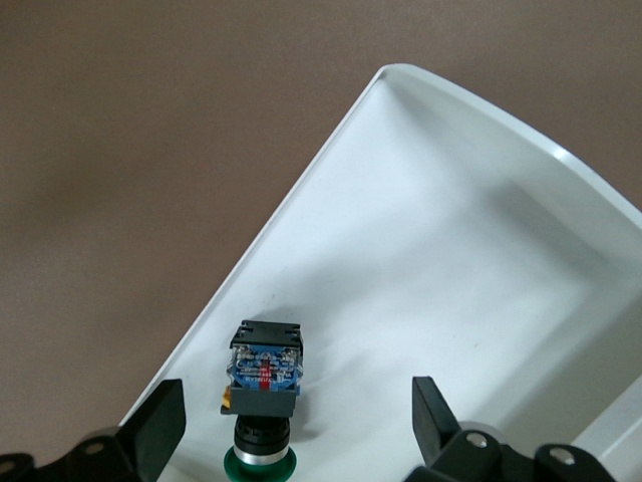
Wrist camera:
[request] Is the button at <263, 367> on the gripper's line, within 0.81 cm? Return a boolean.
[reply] false
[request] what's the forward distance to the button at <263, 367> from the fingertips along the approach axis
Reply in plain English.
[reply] 2.8 cm or so.
